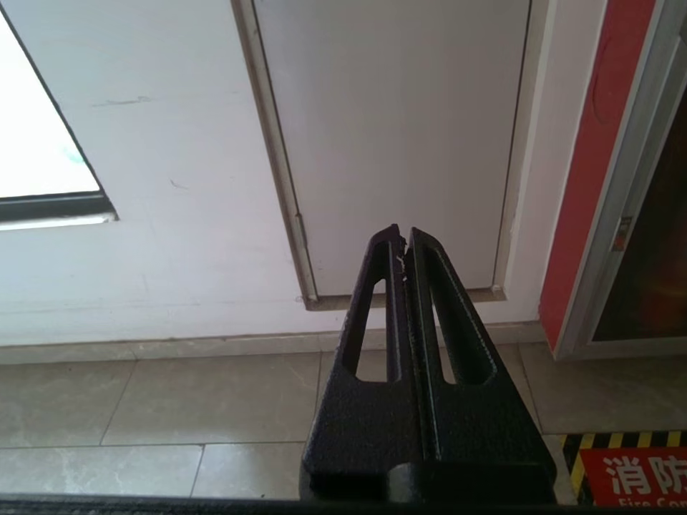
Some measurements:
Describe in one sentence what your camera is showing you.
My black gripper fingers are in the foreground, with a pale wall, a white panel set in a frame, a grey floor, and a red-edged cabinet or doorway on the right.
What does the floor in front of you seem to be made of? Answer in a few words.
Stone or ceramic tiles
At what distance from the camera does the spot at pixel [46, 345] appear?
Approx. 1.53 m
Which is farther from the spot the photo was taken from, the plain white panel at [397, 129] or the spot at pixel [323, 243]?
The spot at pixel [323, 243]
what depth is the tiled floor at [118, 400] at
Approx. 1.43 m
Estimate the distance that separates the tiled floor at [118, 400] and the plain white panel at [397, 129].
Approx. 1.15 m
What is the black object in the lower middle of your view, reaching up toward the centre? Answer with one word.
Gripper
